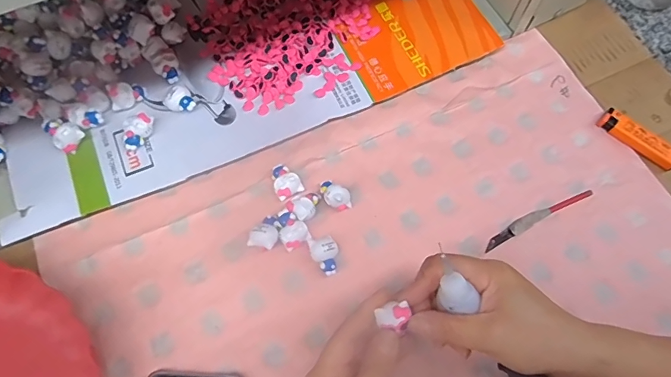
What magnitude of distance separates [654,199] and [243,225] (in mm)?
394

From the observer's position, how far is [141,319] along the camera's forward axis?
0.375 m

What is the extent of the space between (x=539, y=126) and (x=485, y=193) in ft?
0.331

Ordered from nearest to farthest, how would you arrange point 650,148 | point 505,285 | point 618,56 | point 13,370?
point 505,285
point 13,370
point 650,148
point 618,56

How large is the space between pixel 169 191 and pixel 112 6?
197mm

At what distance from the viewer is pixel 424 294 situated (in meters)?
0.314

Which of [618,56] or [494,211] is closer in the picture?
[494,211]

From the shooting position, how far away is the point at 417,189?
0.422 meters

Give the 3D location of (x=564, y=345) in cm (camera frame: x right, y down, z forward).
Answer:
(14.9, 10.2, 28.7)

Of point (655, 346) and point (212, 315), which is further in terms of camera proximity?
point (212, 315)

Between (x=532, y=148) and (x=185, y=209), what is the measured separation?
34.6 cm

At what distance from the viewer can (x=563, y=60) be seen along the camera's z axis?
49.2cm

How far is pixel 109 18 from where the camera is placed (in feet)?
1.451

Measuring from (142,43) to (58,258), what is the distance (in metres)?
0.220

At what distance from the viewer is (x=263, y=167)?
0.427 m

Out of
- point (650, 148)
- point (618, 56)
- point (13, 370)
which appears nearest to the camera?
point (13, 370)

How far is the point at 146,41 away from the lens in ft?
1.446

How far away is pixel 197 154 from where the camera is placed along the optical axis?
1.385ft

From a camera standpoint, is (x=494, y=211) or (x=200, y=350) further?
(x=494, y=211)

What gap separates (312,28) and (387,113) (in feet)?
0.409

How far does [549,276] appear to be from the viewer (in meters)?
0.398

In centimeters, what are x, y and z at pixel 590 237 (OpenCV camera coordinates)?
(23.6, 4.5, 40.8)

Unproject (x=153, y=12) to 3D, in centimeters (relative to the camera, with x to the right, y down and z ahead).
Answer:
(-18.3, -17.6, 44.2)
